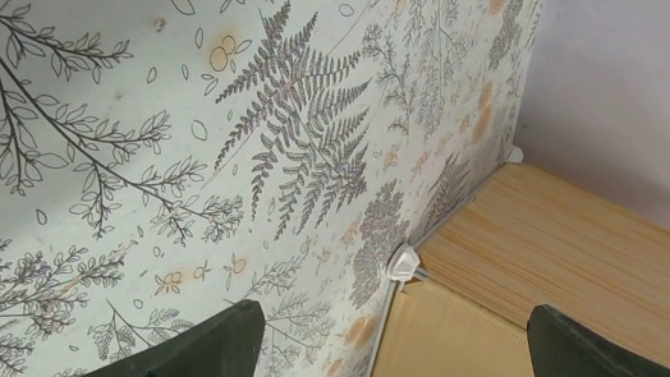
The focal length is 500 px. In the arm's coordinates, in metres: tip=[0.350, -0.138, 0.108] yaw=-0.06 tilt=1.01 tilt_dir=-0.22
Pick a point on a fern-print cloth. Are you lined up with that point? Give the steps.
Fern-print cloth: at (229, 118)
Going straight down, the gripper lands at: (159, 179)
Offset right in the picture ≈ 0.037 m
Offset up in the picture ≈ -0.001 m
Picture right, in the arm's axes = (cos(yaw), sin(yaw)) = (cos(-0.06), sin(-0.06)) = (0.998, -0.060)
Picture up, in the arm's axes = (-sin(yaw), cos(yaw)) = (0.060, 0.998)
Move = offset right × picture right + offset up × picture up = 0.037 × (0.998, -0.060) + (-0.001) × (0.060, 0.998) = (0.037, -0.003) m
Goal = tip + move = (0.350, -0.138) + (0.037, -0.003) = (0.387, -0.141) m
Length of the move = √(0.037² + (-0.003)²) = 0.037 m
Lined up (within 0.02 m)? 0.037 ≥ 0.02, so no
